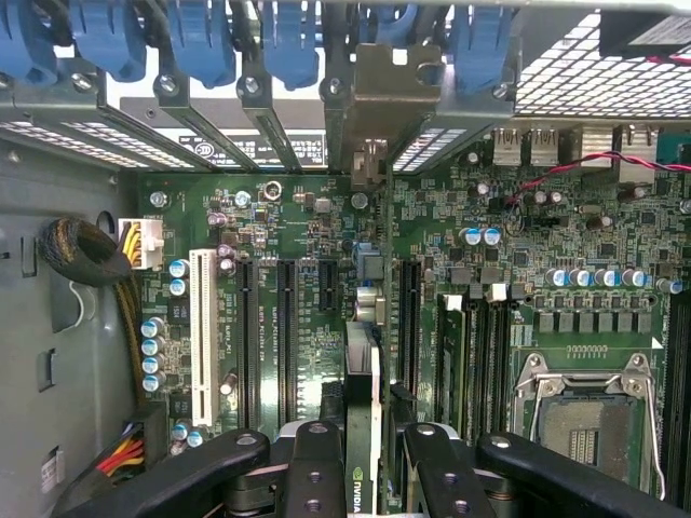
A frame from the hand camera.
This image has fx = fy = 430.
Work out how far the motherboard at 271,216 is from the camera's viewpoint. No need to be exact. Answer in a sentence.

The range from the camera to the motherboard at 271,216 is 21 cm.

Which of the surface at 395,266 or the gpu at 364,390 is the shorter distance from the camera? Answer in a sentence.

Out of the surface at 395,266 and the gpu at 364,390, closest to the camera is the gpu at 364,390.

Do you think the surface at 24,270 or the surface at 126,395 is closer to the camera? Answer in a sentence.

Of the surface at 24,270 and the surface at 126,395, the one in front from the camera's view is the surface at 24,270.

Who's farther from the camera here, the surface at 127,319 or the surface at 95,262? Answer in a sentence.

Between the surface at 127,319 and the surface at 95,262, the greater distance from the camera belongs to the surface at 127,319.

What is the distance between the camera and the surface at 516,27? No need to be exact. Answer in a sentence.

Seen from the camera, the surface at 516,27 lies at a depth of 10 cm.

What distance separates the surface at 460,330 from the camera? No need to be exact. Tell me briefly.

The surface at 460,330 is at a depth of 21 cm.

